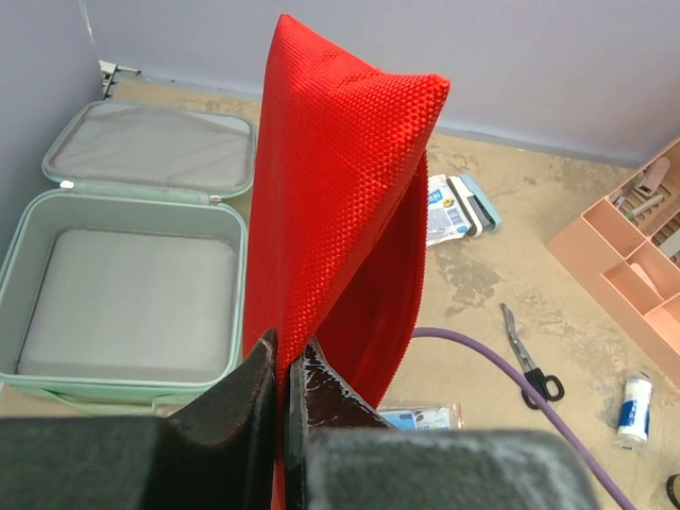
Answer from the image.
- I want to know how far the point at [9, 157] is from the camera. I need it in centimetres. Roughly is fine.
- 51 cm
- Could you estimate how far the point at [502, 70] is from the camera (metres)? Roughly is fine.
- 0.71 m
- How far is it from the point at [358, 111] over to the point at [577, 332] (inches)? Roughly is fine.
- 27 in
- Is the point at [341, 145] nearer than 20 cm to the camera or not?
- Yes
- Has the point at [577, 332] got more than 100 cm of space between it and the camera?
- No
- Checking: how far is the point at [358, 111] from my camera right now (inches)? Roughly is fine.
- 4 in
